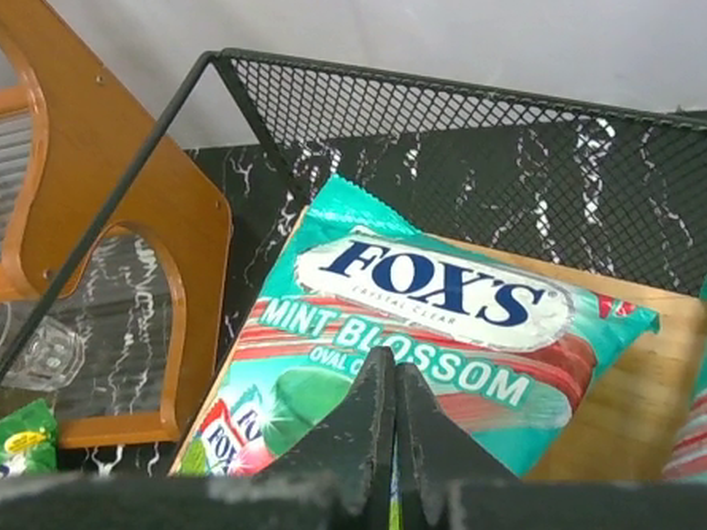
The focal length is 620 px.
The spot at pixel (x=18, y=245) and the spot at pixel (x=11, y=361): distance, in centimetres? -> 15.0
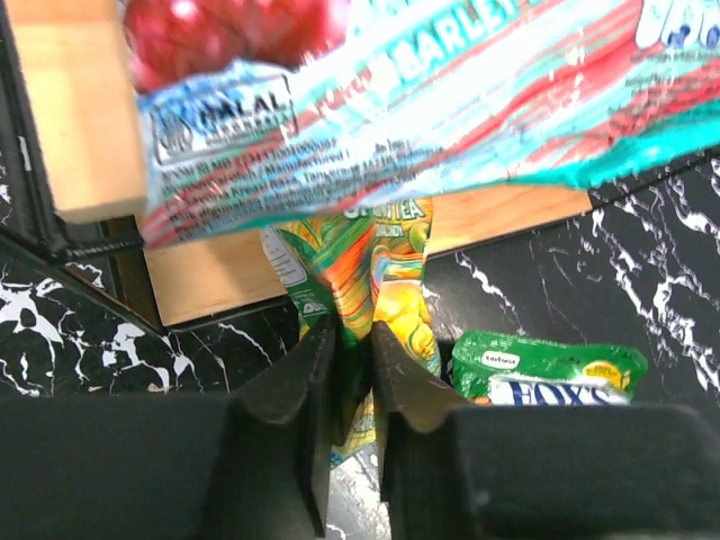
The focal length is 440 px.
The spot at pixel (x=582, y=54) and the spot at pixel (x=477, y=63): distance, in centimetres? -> 2.1
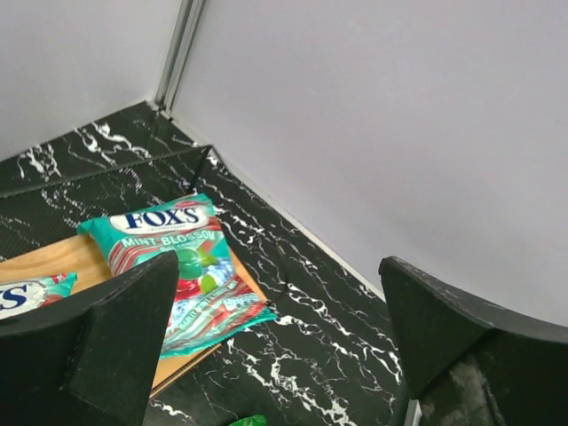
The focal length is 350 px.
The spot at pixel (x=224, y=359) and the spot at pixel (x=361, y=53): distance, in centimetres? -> 48.3
